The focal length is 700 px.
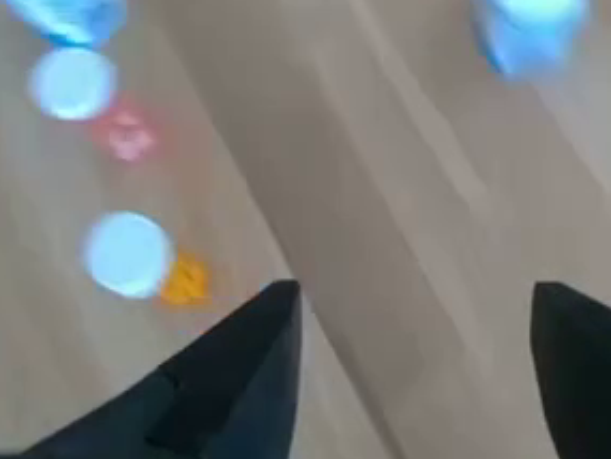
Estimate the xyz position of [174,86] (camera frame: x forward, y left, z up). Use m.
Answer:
(0.318, 0.059, 0.065)

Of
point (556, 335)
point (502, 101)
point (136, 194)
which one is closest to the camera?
point (556, 335)

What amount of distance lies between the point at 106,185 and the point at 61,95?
0.207ft

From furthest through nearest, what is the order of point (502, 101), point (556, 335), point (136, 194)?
point (502, 101)
point (136, 194)
point (556, 335)

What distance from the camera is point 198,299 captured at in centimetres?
29.0

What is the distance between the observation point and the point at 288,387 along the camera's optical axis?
0.324ft

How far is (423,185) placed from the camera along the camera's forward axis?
0.335 m

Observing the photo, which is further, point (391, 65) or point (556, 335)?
point (391, 65)

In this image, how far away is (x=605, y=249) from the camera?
1.029 feet

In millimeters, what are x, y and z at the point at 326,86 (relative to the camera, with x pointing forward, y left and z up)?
(356, -11, 74)

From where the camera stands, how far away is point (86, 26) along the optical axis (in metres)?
0.314

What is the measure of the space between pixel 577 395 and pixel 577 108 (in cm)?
27.8

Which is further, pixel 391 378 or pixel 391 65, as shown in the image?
pixel 391 65

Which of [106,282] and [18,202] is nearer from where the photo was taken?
[106,282]

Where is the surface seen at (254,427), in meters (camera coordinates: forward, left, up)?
(0.080, 0.006, -0.022)

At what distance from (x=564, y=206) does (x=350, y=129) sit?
111 mm

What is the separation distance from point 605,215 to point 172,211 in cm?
19.8

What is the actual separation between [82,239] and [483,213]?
18.3 cm

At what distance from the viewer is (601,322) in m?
0.088

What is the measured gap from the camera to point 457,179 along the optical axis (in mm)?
333

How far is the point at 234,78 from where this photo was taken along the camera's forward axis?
36.5 centimetres

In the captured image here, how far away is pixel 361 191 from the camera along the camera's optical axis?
1.113 feet

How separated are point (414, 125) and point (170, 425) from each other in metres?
0.295
